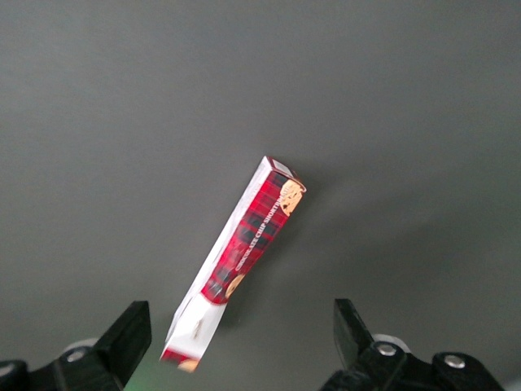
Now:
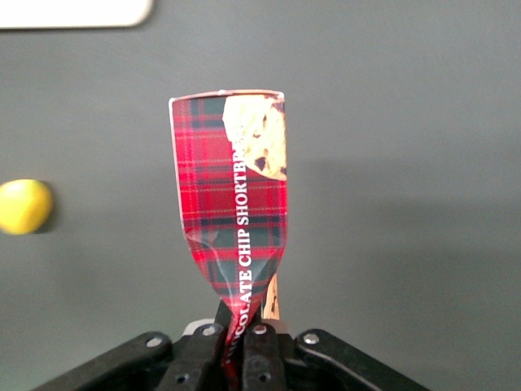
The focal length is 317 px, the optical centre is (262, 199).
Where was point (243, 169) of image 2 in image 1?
moved
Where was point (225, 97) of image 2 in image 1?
moved
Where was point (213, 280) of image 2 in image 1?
moved
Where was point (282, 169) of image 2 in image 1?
moved
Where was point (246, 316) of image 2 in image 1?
moved
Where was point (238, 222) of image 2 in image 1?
moved
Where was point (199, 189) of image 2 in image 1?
moved
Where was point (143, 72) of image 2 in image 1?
out of view
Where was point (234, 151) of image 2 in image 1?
moved
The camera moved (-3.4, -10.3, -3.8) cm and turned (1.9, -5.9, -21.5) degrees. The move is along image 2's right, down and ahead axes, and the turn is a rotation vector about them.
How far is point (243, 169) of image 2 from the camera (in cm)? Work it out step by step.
In image 1: it moved, so can't triangulate
Depth by eye ≈ 10.7 cm
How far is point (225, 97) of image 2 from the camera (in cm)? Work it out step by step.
In image 1: it moved, so can't triangulate
Depth by eye ≈ 10.4 cm
